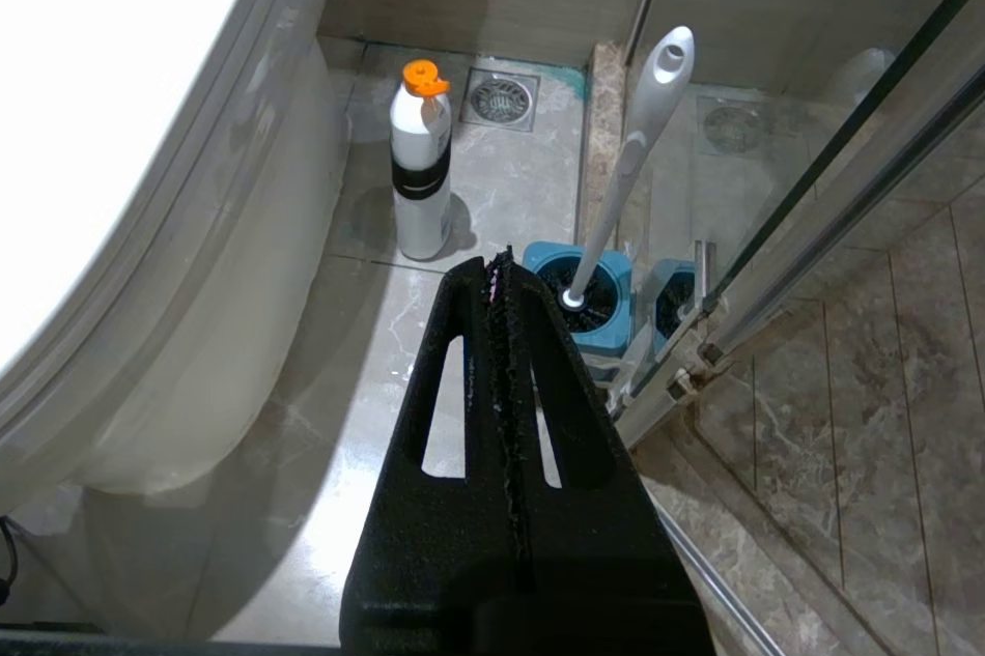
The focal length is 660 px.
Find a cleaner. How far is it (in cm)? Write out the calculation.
Position in the image: (421, 173)
Endpoints: (391, 160), (451, 160)
Apparent size = 451 − 391 = 60 px
Real size ≈ 5.9 cm
Depth = focal length × real size ÷ apparent size = 660 × 5.9 ÷ 60 = 64.9 cm
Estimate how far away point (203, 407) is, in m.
0.636
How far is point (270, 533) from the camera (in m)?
0.674
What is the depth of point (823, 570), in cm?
62.5
